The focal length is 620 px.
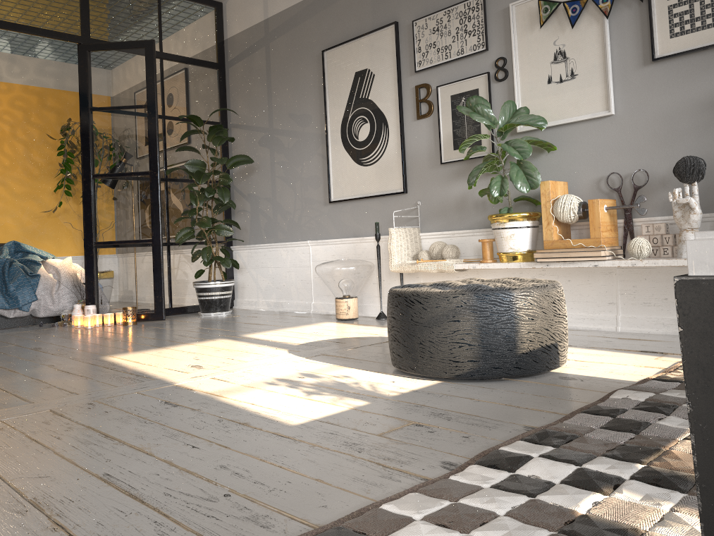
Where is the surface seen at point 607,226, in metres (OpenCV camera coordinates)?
(1.29, -0.21, 3.20)

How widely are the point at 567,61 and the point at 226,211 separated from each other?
11.8ft

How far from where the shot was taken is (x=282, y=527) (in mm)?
1195

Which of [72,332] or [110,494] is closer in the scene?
[110,494]

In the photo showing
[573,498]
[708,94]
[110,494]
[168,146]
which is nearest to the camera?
[573,498]

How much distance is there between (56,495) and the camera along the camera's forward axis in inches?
55.4

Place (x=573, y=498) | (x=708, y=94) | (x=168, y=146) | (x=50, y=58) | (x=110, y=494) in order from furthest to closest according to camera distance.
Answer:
1. (x=50, y=58)
2. (x=168, y=146)
3. (x=708, y=94)
4. (x=110, y=494)
5. (x=573, y=498)

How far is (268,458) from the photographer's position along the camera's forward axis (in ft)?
5.20

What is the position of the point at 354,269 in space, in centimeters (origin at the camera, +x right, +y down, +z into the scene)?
(-1, 1, 434)

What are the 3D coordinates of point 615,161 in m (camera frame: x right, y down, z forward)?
(1.40, -0.58, 3.33)

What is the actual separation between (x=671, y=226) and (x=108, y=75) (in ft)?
14.2

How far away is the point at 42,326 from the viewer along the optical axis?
5.17 m

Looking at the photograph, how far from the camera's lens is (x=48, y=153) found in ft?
24.2

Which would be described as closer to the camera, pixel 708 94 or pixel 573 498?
pixel 573 498

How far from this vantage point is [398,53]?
172 inches

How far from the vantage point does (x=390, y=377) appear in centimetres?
248

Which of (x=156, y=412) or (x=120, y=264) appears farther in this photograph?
(x=120, y=264)

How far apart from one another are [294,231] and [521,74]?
241 cm

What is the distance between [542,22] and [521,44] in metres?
0.18

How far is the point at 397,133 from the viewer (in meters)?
4.41

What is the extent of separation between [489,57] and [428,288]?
2084 mm

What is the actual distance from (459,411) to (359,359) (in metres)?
1.03

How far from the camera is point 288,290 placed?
5.45m
